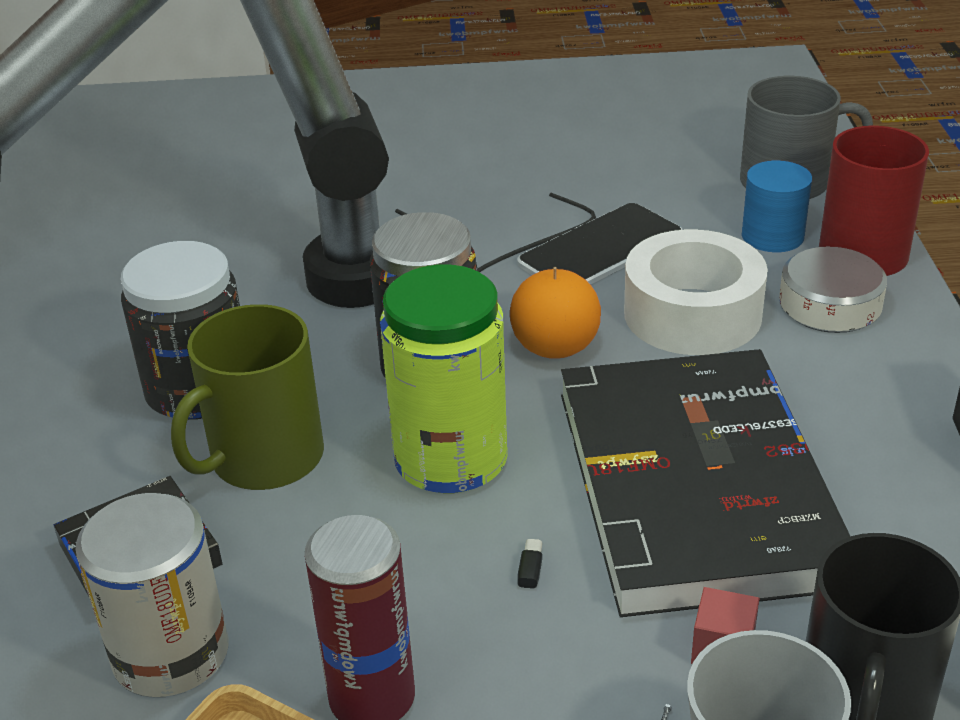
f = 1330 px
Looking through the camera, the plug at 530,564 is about eighty-nine centimetres away.
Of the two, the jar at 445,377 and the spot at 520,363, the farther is the spot at 520,363.
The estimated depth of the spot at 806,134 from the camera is one hundred twenty-two centimetres.
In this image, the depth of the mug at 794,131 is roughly one hundred twenty-two centimetres.
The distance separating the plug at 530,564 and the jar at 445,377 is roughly fourteen centimetres.
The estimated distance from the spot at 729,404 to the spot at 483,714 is thirty-two centimetres.
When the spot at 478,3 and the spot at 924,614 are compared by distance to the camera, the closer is the spot at 924,614.
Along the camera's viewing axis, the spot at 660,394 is one hundred centimetres out.
